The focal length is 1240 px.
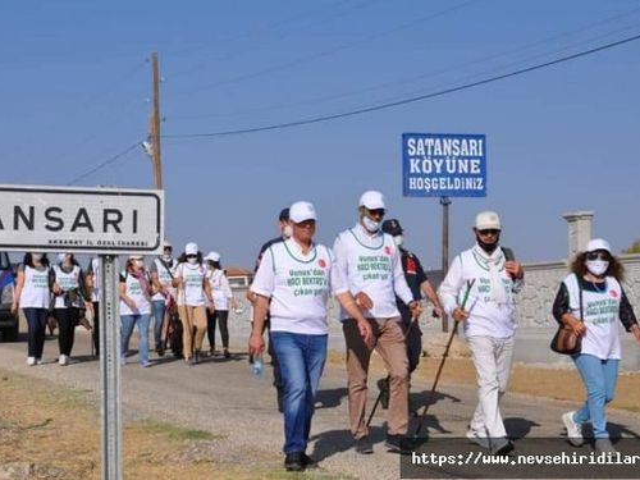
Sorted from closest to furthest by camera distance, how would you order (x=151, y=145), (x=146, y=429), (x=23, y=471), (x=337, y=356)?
(x=23, y=471)
(x=146, y=429)
(x=337, y=356)
(x=151, y=145)

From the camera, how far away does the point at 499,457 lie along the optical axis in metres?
9.30

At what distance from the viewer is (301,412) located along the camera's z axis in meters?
8.50

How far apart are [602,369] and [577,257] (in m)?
0.93

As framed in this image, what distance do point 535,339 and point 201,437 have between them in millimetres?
12964

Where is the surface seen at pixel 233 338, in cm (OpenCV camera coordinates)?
(-218, 249, 3141)

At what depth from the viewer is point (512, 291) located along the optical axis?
961cm

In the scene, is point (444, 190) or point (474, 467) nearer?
point (474, 467)

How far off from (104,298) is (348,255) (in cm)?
372

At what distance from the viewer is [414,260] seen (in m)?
11.5

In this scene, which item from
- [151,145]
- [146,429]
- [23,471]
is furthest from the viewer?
[151,145]

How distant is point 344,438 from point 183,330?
9074mm

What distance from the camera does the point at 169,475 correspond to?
27.5 feet

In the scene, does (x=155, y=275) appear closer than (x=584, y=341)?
No

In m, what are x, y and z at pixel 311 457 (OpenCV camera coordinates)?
(-0.06, 1.62, 9.25)

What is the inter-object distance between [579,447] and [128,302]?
8952 millimetres

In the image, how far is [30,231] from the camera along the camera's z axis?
5823mm

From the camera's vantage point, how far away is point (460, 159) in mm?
25438

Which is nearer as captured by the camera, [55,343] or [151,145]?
[55,343]

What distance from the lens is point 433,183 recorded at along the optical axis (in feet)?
82.2

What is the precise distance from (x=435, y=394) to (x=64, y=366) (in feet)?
20.3

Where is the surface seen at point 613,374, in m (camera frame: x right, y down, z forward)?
(2.30, 1.05, 9.77)

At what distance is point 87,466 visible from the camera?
8850 mm
